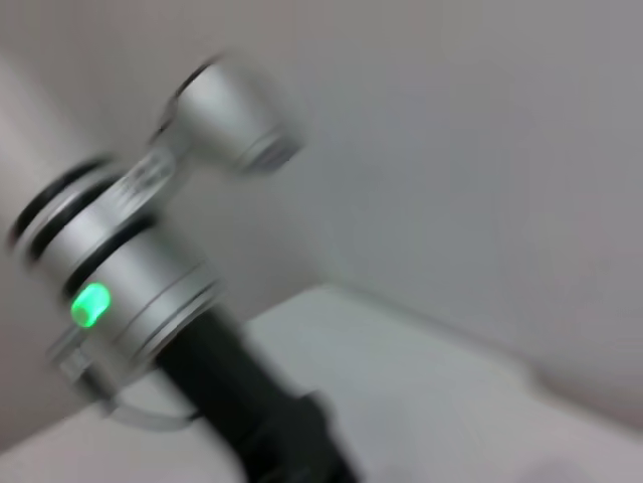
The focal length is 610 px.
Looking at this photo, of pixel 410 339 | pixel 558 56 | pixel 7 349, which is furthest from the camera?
pixel 7 349

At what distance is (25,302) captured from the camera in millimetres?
1168

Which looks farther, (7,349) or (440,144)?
(7,349)

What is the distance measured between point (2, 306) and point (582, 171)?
3.502 ft

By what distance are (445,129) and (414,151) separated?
0.049 metres

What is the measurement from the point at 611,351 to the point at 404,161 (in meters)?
0.268

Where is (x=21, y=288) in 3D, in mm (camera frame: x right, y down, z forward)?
(-577, 85, 1156)

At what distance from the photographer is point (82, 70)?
1.116 metres

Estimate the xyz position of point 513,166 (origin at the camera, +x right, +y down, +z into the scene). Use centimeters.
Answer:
(16.3, -6.7, 53.6)

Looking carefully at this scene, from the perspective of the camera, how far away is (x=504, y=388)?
0.631 metres

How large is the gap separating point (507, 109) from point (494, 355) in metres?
0.268

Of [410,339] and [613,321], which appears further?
[410,339]

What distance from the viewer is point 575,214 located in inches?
20.42

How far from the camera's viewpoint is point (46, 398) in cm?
124.2

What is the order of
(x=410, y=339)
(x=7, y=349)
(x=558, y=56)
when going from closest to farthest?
(x=558, y=56) < (x=410, y=339) < (x=7, y=349)

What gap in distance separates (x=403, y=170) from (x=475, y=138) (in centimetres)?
10.7

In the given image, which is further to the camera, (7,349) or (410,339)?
(7,349)

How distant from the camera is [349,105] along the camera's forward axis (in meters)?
0.677

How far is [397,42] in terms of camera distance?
590mm

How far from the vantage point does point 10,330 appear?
117.8 centimetres

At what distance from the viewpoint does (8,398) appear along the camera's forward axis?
1.225 metres

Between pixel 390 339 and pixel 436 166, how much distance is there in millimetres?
259

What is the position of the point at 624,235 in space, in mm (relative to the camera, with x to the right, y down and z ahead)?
(239, -6, 495)
